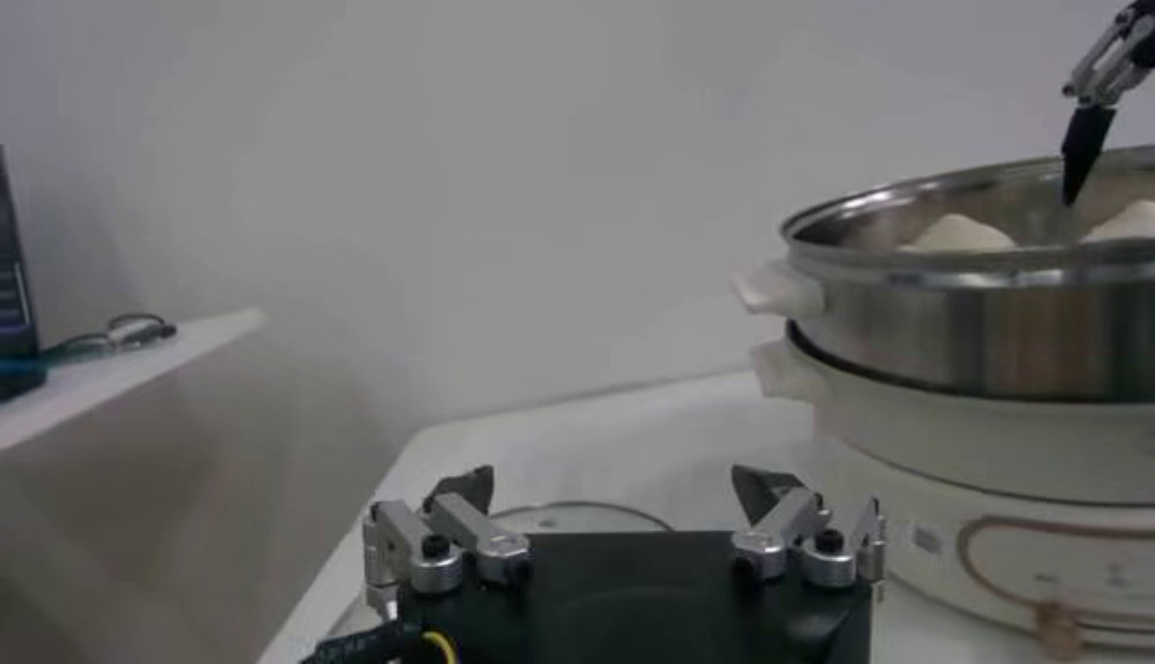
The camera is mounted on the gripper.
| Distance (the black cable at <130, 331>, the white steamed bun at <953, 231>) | 73.8 centimetres |
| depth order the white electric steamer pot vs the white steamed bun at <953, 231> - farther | the white steamed bun |
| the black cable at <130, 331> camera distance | 58.3 centimetres |
